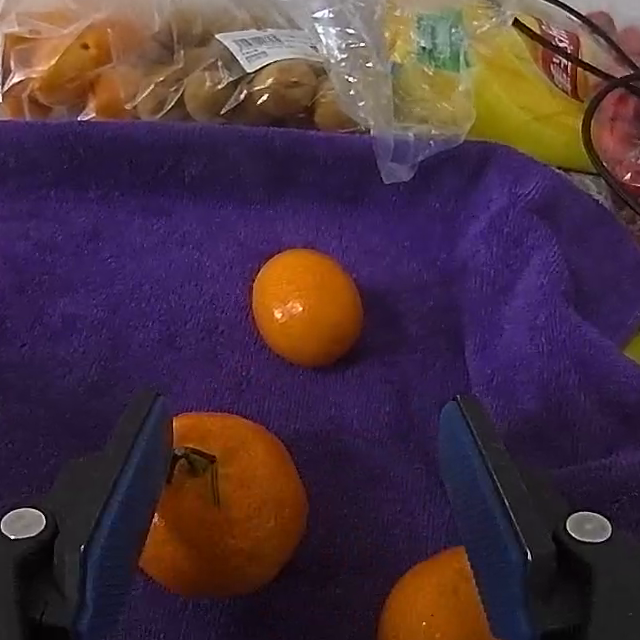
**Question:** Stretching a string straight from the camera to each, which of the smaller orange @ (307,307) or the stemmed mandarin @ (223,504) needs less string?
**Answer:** the stemmed mandarin

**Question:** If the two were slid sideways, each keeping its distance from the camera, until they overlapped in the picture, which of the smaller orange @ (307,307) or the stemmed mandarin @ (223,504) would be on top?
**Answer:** the stemmed mandarin

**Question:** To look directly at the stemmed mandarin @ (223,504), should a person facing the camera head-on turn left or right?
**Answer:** right

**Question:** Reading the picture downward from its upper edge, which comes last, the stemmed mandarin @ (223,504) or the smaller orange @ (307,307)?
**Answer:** the stemmed mandarin

